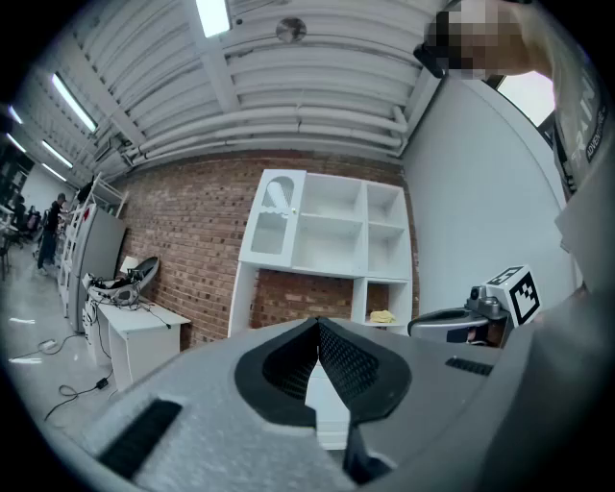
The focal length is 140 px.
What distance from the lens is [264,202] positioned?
0.87 m

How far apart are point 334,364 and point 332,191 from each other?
111.3 cm

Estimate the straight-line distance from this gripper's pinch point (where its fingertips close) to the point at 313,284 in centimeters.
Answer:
96.0

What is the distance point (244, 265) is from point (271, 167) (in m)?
1.07

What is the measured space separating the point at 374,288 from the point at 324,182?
0.85m

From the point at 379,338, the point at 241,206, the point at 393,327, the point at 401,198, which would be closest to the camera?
the point at 379,338

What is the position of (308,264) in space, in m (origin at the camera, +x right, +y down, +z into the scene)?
(-0.029, 0.136, 1.012)

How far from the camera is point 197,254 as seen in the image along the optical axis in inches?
43.01

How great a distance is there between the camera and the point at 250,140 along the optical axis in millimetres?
1285

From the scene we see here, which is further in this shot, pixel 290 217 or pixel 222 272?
pixel 222 272

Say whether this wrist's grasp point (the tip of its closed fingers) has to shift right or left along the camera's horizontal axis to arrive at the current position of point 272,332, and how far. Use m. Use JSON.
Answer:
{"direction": "left", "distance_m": 0.035}

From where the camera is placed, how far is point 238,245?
112.0 centimetres

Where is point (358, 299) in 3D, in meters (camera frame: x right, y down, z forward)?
(0.268, 0.317, 0.805)

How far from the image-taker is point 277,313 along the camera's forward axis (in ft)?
3.22

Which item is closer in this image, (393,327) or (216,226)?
(393,327)

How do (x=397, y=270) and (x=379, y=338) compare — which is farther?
(x=397, y=270)

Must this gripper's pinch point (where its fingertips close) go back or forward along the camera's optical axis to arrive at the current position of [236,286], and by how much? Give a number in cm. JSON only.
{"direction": "forward", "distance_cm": 62.5}

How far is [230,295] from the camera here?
1.01 meters

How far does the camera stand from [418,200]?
3.816 ft

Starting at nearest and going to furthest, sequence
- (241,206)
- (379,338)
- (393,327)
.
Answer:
(379,338)
(393,327)
(241,206)

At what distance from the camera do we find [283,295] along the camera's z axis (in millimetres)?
1017

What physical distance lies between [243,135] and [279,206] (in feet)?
3.97

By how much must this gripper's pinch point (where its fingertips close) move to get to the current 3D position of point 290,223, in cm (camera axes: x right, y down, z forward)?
(-13.6, -18.0, 71.2)

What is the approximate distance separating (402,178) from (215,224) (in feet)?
6.36

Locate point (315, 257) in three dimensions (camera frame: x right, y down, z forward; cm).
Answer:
(1.8, 8.3, 102.8)

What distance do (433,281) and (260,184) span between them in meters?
1.44

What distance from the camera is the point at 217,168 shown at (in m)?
1.37
